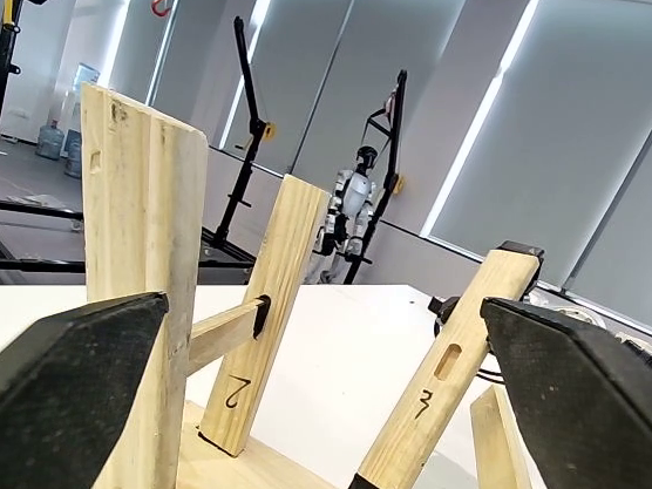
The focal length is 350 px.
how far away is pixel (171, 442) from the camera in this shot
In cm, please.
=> about 14.3 centimetres
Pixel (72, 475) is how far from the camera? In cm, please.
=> about 6.0 centimetres
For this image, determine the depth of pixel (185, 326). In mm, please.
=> about 127 millimetres
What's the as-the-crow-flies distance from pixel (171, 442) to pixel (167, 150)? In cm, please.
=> about 11.6 centimetres
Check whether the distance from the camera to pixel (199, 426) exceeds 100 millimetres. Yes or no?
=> yes
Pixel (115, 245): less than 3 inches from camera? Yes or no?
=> no
